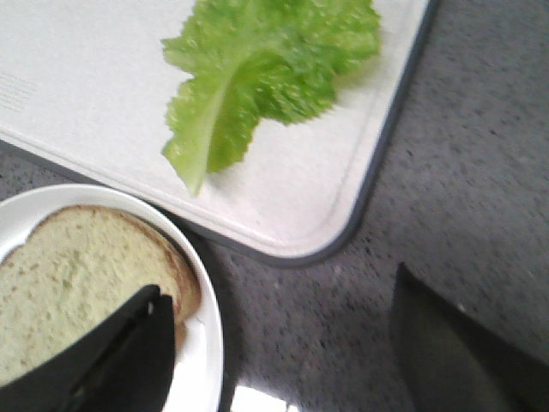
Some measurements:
the surface at (123,157) distance to camera	26.4 cm.
the surface at (27,329) distance to camera	22.4 cm.
the surface at (190,286) distance to camera	22.3 cm.
the surface at (284,115) distance to camera	26.0 cm.
the surface at (531,94) distance to camera	25.7 cm.
the surface at (153,334) distance to camera	10.0 cm.
the surface at (117,318) camera distance	9.3 cm.
